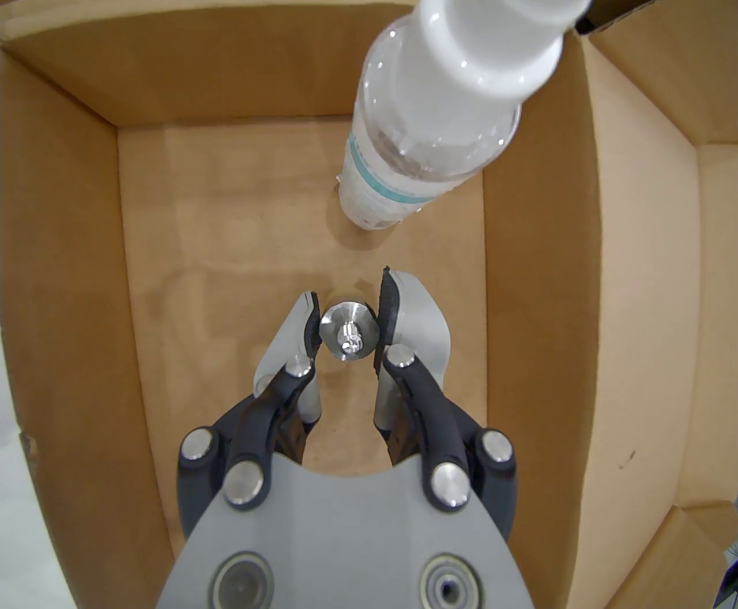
From the camera's point of view, which is nearer: the spot at pixel 270,255 or the small white-capped bottle? Use a full sentence.
=> Weighing the spot at pixel 270,255 against the small white-capped bottle for camera distance, the nearer is the small white-capped bottle.
Quick check: how far is the spot at pixel 95,508 from the spot at pixel 241,73 in cm? Use a full sentence.
=> The Euclidean distance from the spot at pixel 95,508 to the spot at pixel 241,73 measures 20.1 cm.
distance the spot at pixel 609,130 and the spot at pixel 176,328
Give it in cm. Use a full sentence.
=> The actual distance between the spot at pixel 609,130 and the spot at pixel 176,328 is close to 22.5 cm.
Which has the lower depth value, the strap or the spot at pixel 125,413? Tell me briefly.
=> I can't tell, because I don't see any strap.
